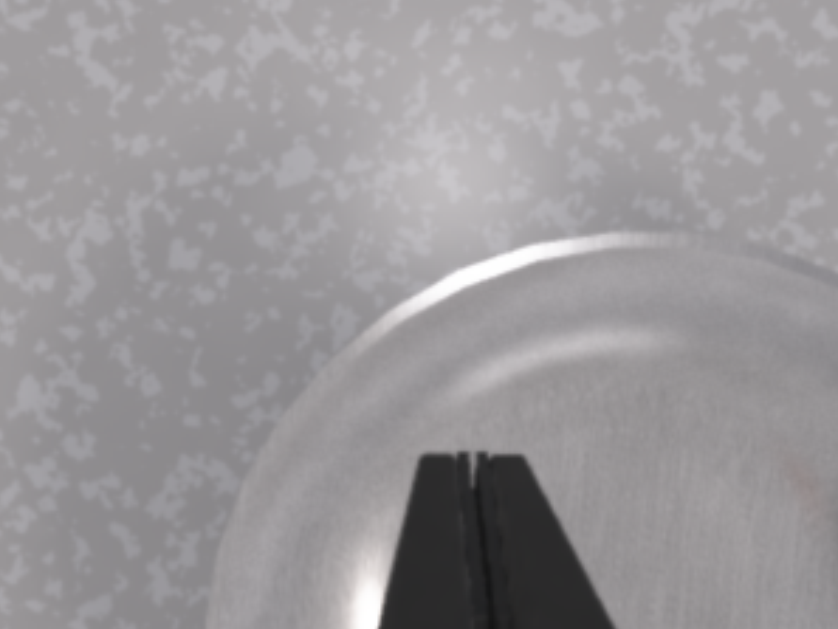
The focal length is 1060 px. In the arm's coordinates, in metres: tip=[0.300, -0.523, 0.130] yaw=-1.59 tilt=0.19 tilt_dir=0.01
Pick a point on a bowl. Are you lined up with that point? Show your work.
Bowl: pixel (726, 548)
Going straight down, the gripper lands at: (445, 320)
Offset right in the picture ≈ 0.072 m
Offset up in the picture ≈ -0.064 m
Picture right, in the arm's axes = (cos(yaw), sin(yaw)) = (cos(-1.59), sin(-1.59)) = (-0.019, -1.000)
Picture up, in the arm's axes = (-sin(yaw), cos(yaw)) = (1.000, -0.019)
Move = offset right × picture right + offset up × picture up = 0.072 × (-0.019, -1.000) + (-0.064) × (1.000, -0.019) = (-0.065, -0.071) m
Target = tip + move = (0.300, -0.523) + (-0.065, -0.071) = (0.235, -0.594) m
Distance to move = √((-0.065)² + (-0.071)²) = 0.096 m
Lined up (within 0.02 m)? 0.096 ≥ 0.02, so no
